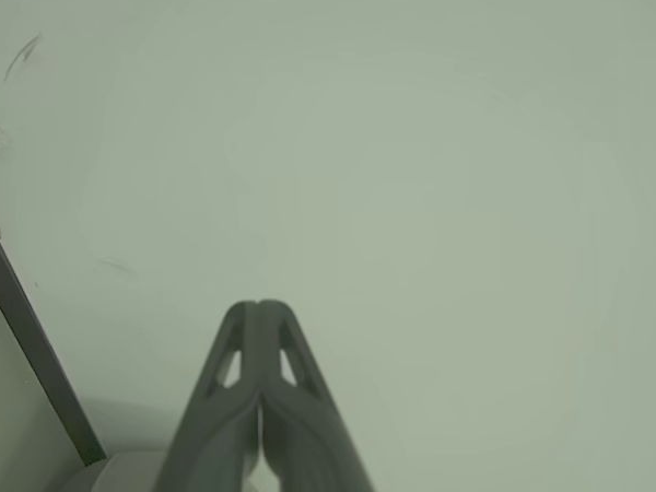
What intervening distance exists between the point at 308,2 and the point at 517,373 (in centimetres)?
50.0

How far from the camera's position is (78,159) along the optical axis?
546 mm

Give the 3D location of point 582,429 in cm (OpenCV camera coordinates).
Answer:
(33.0, 24.0, 73.2)

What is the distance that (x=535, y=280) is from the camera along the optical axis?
0.606 m

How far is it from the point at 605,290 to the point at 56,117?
0.608m

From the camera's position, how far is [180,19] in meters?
0.467

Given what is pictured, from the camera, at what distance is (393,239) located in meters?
0.596

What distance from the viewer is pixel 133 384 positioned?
0.747 m

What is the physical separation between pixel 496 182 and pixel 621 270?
0.562 ft

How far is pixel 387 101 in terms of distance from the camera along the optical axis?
0.509m

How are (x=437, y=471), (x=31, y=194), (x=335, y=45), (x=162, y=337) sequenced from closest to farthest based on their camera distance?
(x=335, y=45) → (x=31, y=194) → (x=162, y=337) → (x=437, y=471)

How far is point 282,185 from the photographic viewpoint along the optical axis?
1.844ft

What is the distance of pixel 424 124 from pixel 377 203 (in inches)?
3.82

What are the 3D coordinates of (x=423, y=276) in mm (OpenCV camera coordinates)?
(106, 35, 619)

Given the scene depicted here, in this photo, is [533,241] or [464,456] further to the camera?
[464,456]

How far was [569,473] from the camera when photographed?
78.5 cm

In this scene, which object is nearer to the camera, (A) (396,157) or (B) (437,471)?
(A) (396,157)

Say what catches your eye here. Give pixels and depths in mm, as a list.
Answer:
- white wall [551,189]: 544 mm
